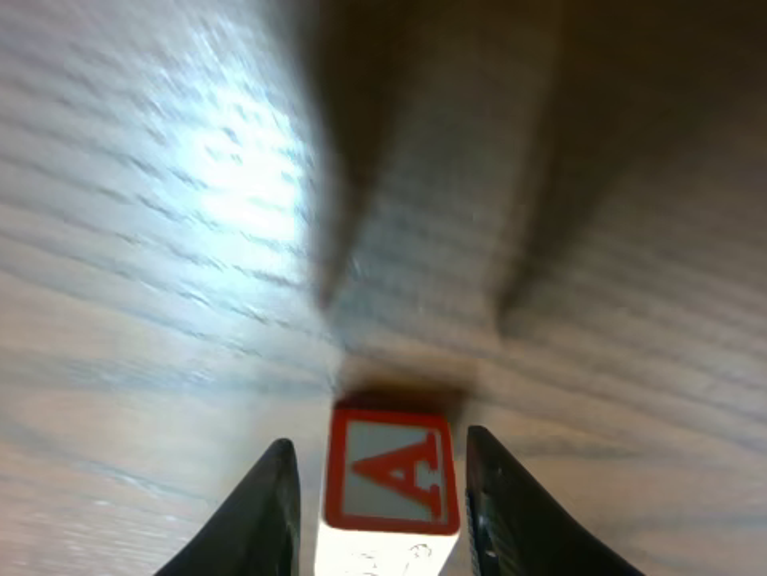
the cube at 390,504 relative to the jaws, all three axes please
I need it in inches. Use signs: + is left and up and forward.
[-0.2, -0.4, 0.1]

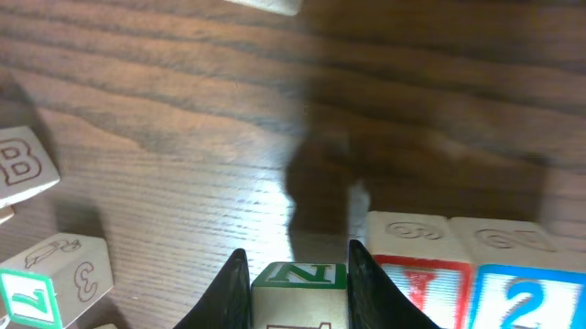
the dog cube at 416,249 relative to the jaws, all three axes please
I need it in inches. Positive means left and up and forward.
[-1.5, 0.4, 0.0]

